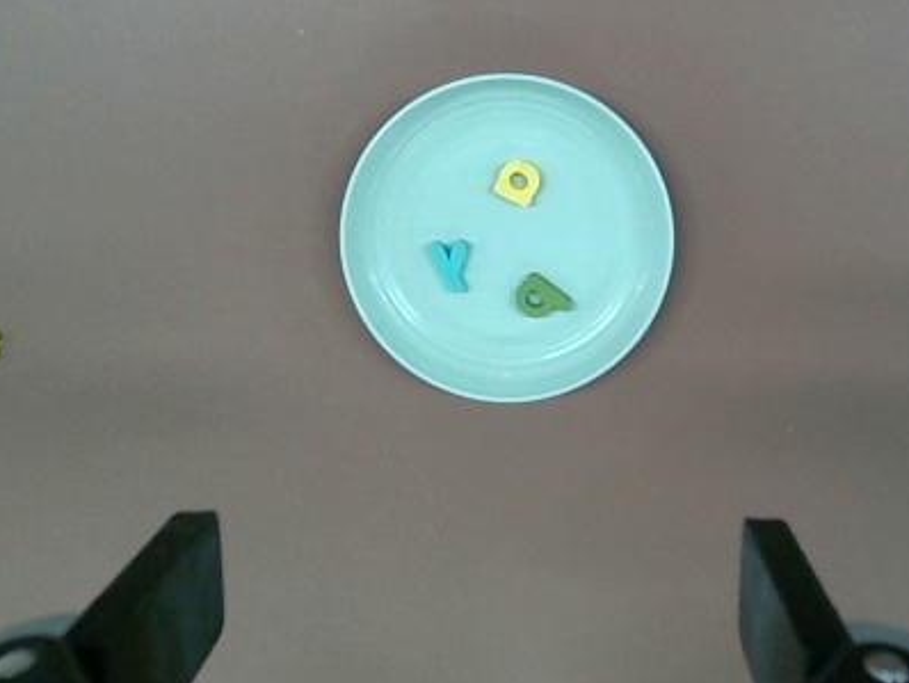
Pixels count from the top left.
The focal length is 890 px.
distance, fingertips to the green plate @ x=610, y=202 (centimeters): 38
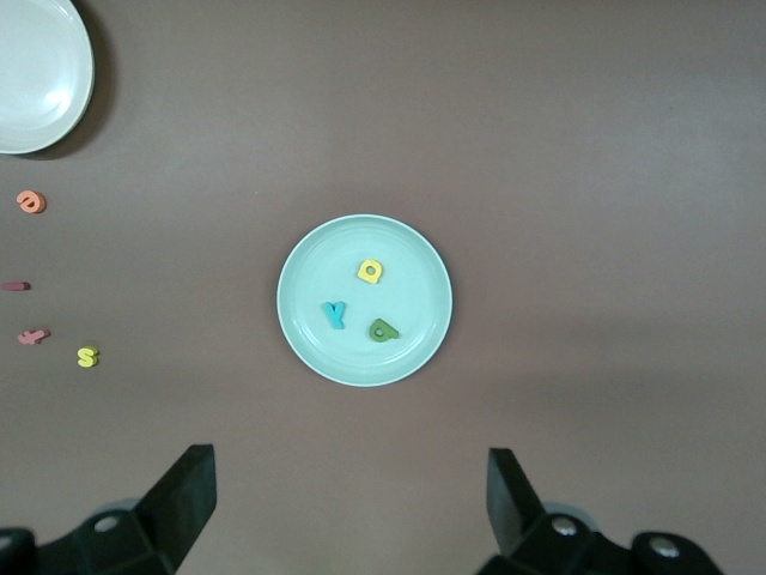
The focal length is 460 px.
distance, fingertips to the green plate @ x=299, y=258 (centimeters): 39
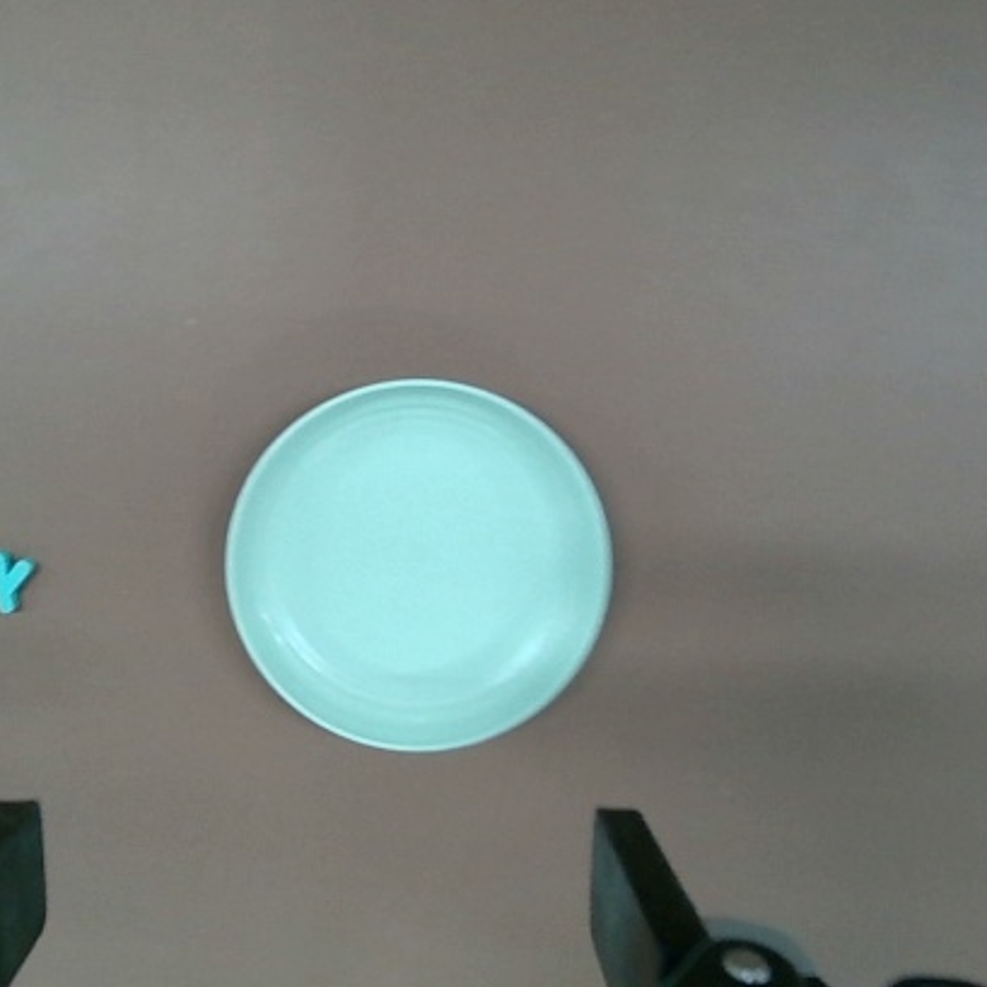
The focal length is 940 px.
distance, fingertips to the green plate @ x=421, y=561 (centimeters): 35
